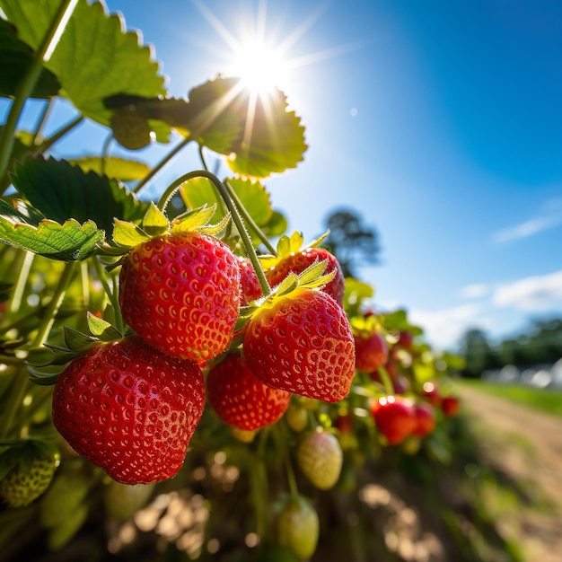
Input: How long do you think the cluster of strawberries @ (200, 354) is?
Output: It's about 0.084 m long.
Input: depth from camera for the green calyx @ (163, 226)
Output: Roughly 0.168 m.
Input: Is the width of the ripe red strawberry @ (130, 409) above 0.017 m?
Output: yep
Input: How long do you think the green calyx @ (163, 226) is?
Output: Roughly 0.031 m.
